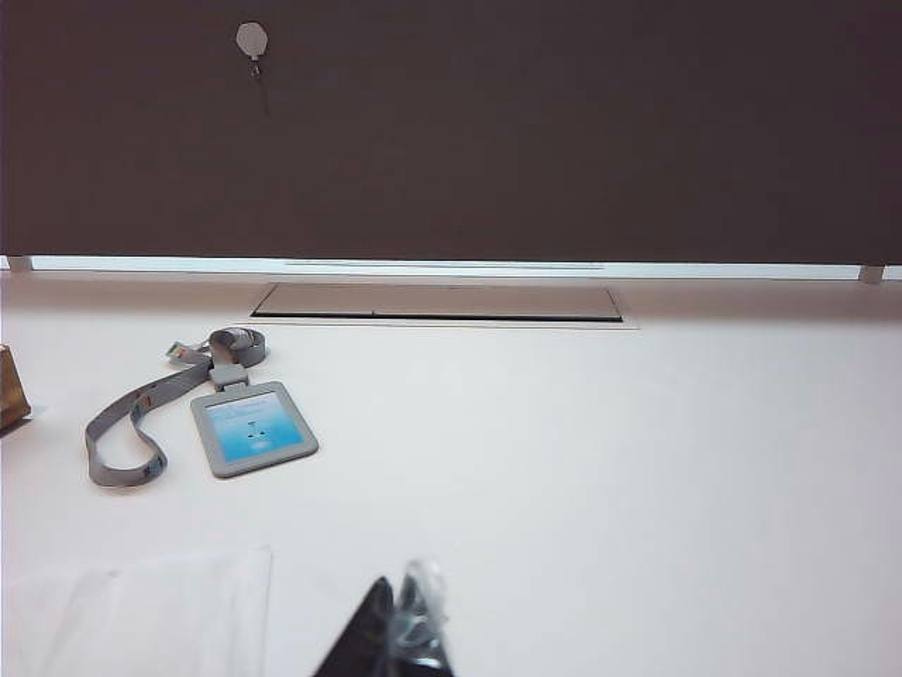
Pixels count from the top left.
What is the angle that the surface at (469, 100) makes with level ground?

approximately 88 degrees

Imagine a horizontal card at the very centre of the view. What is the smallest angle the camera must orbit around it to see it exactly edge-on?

approximately 25 degrees

